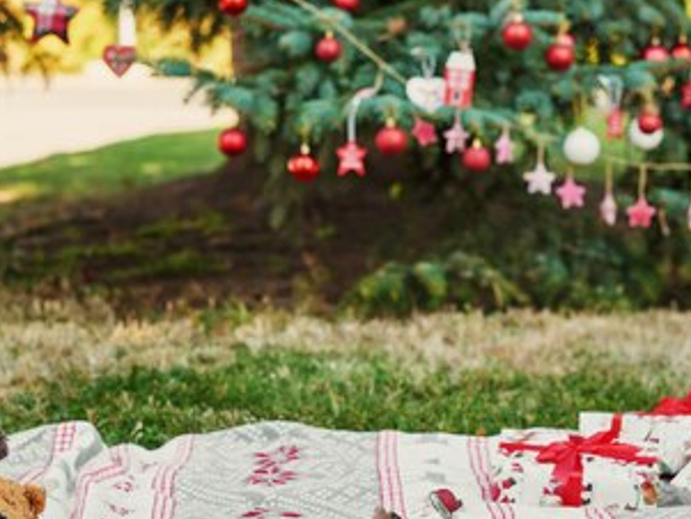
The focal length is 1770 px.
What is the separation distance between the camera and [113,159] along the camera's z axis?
14.4 meters

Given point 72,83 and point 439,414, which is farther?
point 72,83

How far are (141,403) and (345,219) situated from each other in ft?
11.6

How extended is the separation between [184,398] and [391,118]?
130 cm

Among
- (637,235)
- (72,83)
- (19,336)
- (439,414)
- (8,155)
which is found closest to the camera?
(439,414)

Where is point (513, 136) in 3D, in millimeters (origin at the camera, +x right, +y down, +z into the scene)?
(622, -455, 6611)

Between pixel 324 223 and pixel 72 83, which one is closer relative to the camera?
pixel 324 223

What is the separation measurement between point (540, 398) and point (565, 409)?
0.53 feet

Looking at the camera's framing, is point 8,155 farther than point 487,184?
Yes

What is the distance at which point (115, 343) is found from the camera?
6576 mm

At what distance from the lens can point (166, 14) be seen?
7.37 metres

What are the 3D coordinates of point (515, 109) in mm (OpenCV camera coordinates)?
(650, -574, 6816)

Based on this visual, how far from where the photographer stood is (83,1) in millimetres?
7191

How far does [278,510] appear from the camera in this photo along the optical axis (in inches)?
170

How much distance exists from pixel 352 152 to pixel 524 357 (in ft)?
3.37

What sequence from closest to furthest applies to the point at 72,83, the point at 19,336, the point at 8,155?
the point at 19,336
the point at 8,155
the point at 72,83

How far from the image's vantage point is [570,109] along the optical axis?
7.04 meters

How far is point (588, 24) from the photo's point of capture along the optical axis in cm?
719

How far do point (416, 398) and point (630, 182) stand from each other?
268cm

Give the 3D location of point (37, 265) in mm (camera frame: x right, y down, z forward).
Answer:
(-1521, 29, 8768)

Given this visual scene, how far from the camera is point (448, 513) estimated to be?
3.75 m

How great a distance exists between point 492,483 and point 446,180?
3.51m

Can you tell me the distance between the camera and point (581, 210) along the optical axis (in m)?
8.22
